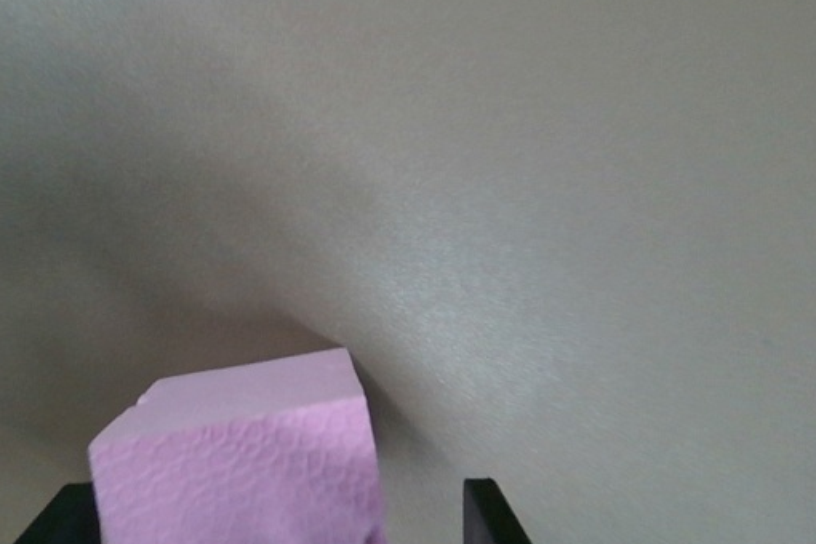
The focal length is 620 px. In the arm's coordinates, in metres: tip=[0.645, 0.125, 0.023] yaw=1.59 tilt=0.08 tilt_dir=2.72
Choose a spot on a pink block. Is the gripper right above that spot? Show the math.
Pink block: at (248, 516)
Going straight down, the gripper lands at: (282, 488)
Offset right in the picture ≈ -0.007 m
Offset up in the picture ≈ 0.008 m, ignoring height (the point only appears below the landing spot because of the viewpoint)
Picture right, in the arm's axes = (cos(yaw), sin(yaw)) = (cos(1.59), sin(1.59)) = (-0.019, 1.000)
Picture up, in the arm's axes = (-sin(yaw), cos(yaw)) = (-1.000, -0.019)
Move = offset right · picture right + offset up · picture up = -0.007 · (-0.019, 1.000) + 0.008 · (-1.000, -0.019) = (-0.008, -0.007) m
Target = tip + move = (0.645, 0.125) + (-0.008, -0.007) = (0.637, 0.118) m
Distance to move = √((-0.008)² + (-0.007)²) = 0.011 m
Lined up (within 0.02 m)? 0.011 < 0.02, so yes
